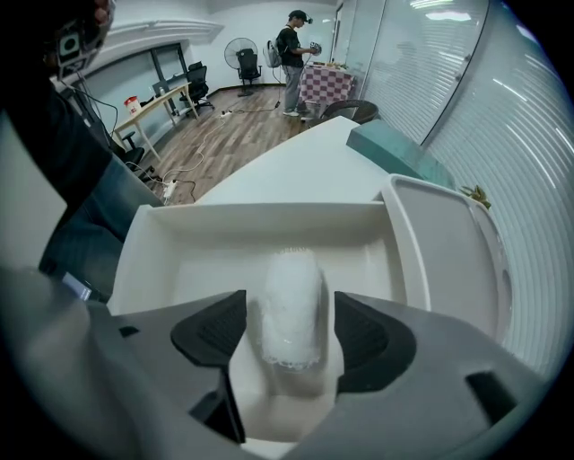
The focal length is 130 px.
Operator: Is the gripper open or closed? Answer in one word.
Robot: Open
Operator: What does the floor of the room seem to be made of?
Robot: Wood or wood-look planks
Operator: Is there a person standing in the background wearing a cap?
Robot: Yes, there is.
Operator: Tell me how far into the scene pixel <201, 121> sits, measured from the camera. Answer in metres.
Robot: 2.0
